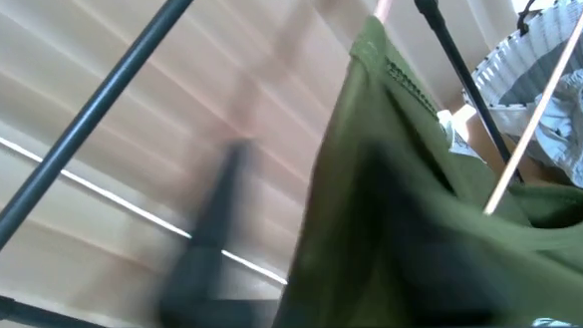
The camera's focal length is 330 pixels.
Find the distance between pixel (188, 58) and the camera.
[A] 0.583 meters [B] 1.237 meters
A
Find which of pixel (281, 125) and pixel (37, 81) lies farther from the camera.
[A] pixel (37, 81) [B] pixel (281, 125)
B
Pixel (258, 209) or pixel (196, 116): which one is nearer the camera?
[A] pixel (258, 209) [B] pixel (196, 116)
B
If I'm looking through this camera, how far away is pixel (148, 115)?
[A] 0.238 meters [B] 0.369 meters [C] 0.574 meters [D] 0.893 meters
C
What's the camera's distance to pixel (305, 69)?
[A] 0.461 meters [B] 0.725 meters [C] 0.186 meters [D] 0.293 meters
B
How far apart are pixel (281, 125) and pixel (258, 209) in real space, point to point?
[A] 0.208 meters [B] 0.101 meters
A
